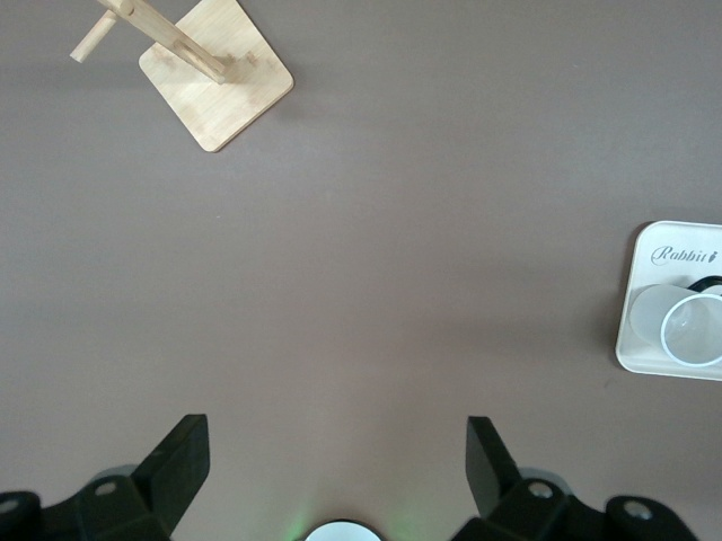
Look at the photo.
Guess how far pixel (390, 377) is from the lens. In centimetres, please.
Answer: The camera is 66.6cm from pixel (390, 377).
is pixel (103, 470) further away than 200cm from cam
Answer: no
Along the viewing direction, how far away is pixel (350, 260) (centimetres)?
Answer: It's roughly 64.1cm from the lens.
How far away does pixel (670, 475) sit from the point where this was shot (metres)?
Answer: Close to 0.665m.
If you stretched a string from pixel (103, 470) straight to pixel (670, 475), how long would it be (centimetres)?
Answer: Somewhere around 90.9cm.
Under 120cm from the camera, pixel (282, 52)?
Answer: yes
